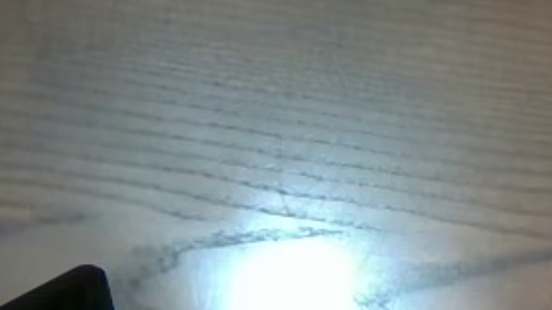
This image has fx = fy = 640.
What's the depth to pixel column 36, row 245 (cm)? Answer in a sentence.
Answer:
It's 29.9 centimeters away.
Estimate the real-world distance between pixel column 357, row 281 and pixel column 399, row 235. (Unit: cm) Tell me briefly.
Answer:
Around 2.8 centimeters, point to point.
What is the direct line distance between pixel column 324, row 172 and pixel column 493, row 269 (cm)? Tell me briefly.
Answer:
Around 9.2 centimeters.
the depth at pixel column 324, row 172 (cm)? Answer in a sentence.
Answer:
The depth is 28.1 centimeters.
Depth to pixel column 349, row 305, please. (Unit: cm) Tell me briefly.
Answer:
Depth: 30.0 centimeters.
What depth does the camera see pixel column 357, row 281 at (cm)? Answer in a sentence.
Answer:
I'd say 29.6 centimeters.
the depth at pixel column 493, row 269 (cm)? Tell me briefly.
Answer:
Around 29.0 centimeters.
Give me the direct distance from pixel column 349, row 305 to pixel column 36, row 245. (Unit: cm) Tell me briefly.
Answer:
Close to 13.5 centimeters.
